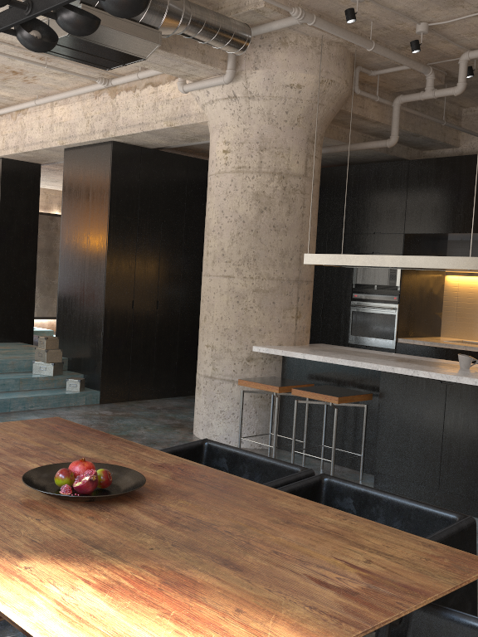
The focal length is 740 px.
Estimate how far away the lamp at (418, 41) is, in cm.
626.6
